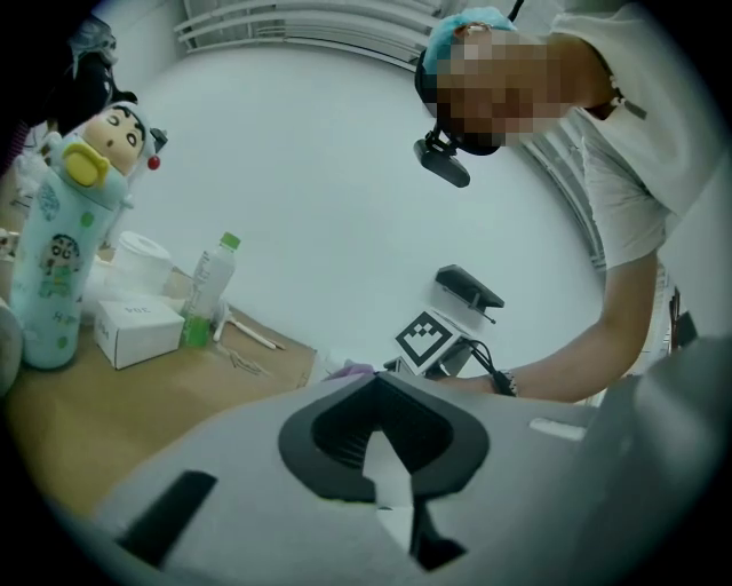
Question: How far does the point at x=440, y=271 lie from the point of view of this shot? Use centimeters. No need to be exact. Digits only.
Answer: 60

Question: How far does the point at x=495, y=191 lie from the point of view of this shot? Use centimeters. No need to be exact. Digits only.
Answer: 78

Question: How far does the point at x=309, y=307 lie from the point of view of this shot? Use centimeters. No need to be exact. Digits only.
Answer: 51

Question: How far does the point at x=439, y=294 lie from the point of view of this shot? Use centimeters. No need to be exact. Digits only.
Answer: 62

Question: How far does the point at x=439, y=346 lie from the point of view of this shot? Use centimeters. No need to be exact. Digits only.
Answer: 17

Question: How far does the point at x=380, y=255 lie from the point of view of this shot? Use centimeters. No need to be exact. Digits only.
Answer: 58

